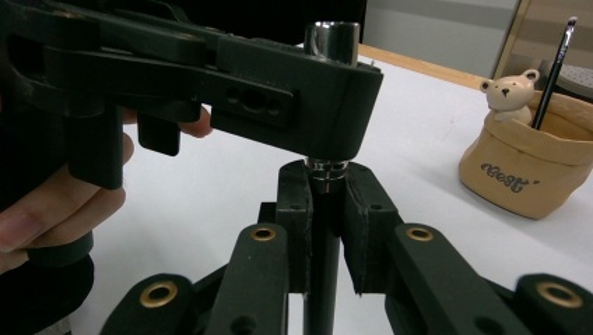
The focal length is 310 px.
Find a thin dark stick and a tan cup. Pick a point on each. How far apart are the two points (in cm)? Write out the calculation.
Thin dark stick: at (537, 117), depth: about 23.9 cm
Tan cup: at (526, 165), depth: about 21.9 cm
Difference in the image plane: about 4.5 cm
Depth difference = 23.9 - 21.9 = 2.0 cm
Straight-line distance = sqrt(difference in the image plane^2 + depth difference^2) = sqrt(4.5^2 + 2.0^2) = 4.9 cm
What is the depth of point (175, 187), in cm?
29.8
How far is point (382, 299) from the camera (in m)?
0.200
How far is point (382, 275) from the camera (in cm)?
7.9
